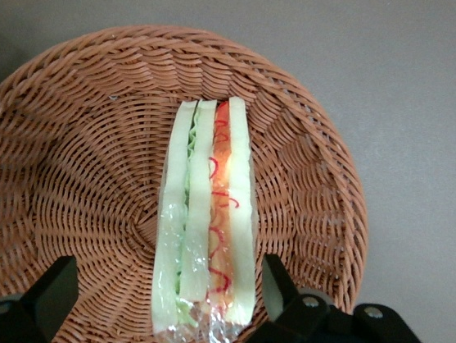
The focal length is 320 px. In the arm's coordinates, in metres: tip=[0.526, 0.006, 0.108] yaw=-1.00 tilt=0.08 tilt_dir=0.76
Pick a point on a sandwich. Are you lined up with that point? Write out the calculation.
Sandwich: at (205, 222)
Going straight down, the gripper lands at: (190, 263)
Offset right in the picture ≈ 0.008 m
Offset up in the picture ≈ 0.021 m
Picture right, in the arm's axes = (cos(yaw), sin(yaw)) = (cos(-1.00), sin(-1.00)) = (0.540, -0.841)
Picture up, in the arm's axes = (-sin(yaw), cos(yaw)) = (0.841, 0.540)
Move = offset right * picture right + offset up * picture up = 0.008 * (0.540, -0.841) + 0.021 * (0.841, 0.540) = (0.022, 0.005) m
New position = tip + move = (0.526, 0.006) + (0.022, 0.005) = (0.548, 0.011) m
Distance to move = sqrt(0.022^2 + 0.005^2) = 0.023 m
Lined up (within 0.02 m)? 0.023 >= 0.02, so no
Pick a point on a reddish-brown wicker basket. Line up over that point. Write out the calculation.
Reddish-brown wicker basket: at (56, 166)
Going straight down, the gripper lands at: (190, 263)
Offset right in the picture ≈ -0.112 m
Offset up in the picture ≈ 0.044 m
Picture right, in the arm's axes = (cos(yaw), sin(yaw)) = (cos(-1.00), sin(-1.00)) = (0.540, -0.841)
Picture up, in the arm's axes = (-sin(yaw), cos(yaw)) = (0.841, 0.540)
Move = offset right * picture right + offset up * picture up = -0.112 * (0.540, -0.841) + 0.044 * (0.841, 0.540) = (-0.023, 0.118) m
New position = tip + move = (0.526, 0.006) + (-0.023, 0.118) = (0.503, 0.124) m
Distance to move = sqrt((-0.023)^2 + 0.118^2) = 0.120 m
Lined up to begin with (within 0.02 m)? 0.120 >= 0.02, so no
